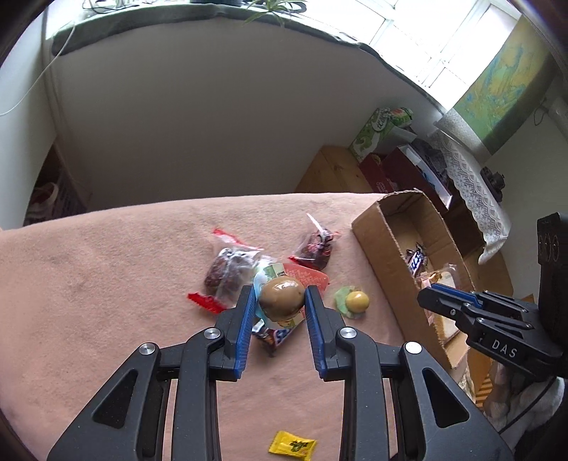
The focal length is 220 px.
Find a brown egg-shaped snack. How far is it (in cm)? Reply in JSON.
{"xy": [280, 300], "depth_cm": 11.3}
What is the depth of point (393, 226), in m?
0.340
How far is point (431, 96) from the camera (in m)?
0.653
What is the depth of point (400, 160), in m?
0.692
